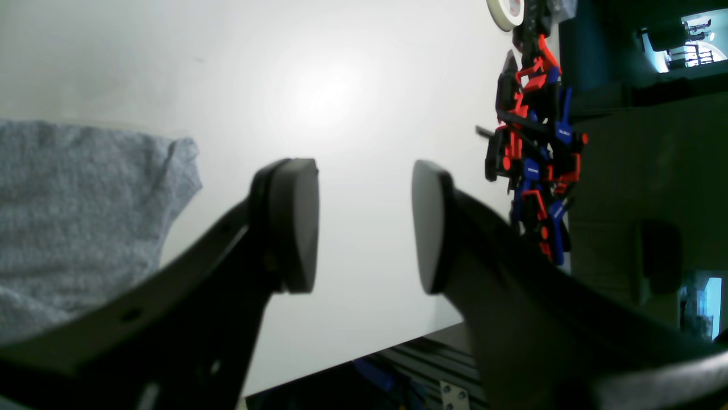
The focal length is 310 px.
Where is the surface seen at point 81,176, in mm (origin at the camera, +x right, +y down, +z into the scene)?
(-182, -19, 197)

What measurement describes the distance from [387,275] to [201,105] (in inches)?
10.44

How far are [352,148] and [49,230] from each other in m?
0.259

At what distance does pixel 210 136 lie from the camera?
0.253 meters

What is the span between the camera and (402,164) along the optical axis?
0.413 meters

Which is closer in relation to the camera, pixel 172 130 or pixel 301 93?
pixel 172 130

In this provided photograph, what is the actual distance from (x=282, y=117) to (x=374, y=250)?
18.0cm

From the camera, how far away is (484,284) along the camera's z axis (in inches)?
2.93

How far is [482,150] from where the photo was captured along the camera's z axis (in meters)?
0.558

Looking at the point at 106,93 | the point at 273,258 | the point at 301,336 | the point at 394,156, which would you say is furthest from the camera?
the point at 394,156

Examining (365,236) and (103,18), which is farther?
(365,236)

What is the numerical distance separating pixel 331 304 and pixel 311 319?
27 millimetres

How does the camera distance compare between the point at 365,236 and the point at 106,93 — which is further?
the point at 365,236

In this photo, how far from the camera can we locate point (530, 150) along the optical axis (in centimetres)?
58.1

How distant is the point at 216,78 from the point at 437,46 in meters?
0.354

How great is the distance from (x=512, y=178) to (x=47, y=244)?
0.635 metres

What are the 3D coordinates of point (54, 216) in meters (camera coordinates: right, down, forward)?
(-0.190, 0.007, 0.189)

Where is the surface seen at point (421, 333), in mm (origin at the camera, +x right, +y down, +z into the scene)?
(76, 172, 416)

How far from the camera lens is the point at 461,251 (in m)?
0.086

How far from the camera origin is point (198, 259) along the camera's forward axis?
0.231 feet

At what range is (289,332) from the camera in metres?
0.293

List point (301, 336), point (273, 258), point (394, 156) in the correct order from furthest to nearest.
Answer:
1. point (394, 156)
2. point (301, 336)
3. point (273, 258)

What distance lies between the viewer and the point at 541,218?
564 millimetres
